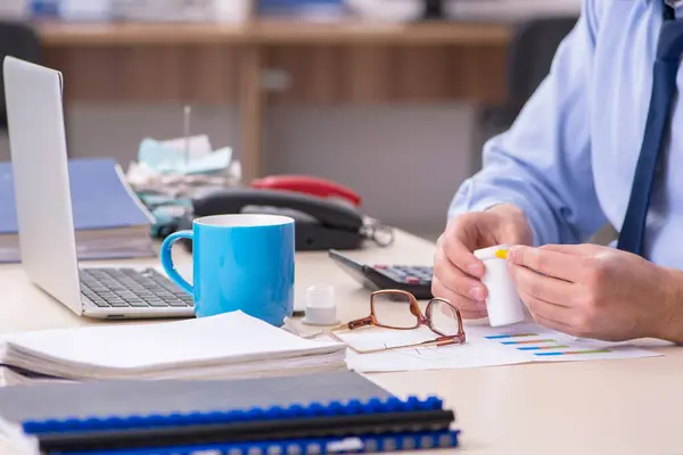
(1) How far off is the document page near (478, 348) from whoever took this picture?
A: 1.47 m
B: 0.67 m
Solution: A
(2) The black telephone is how far from the camera?
A: 1.97 m
B: 4.19 m
Solution: A
(3) How far is the eyeglasses from me, looking through this camera?
A: 1.58 m
B: 1.04 m
C: 2.41 m
D: 3.66 m
Solution: A
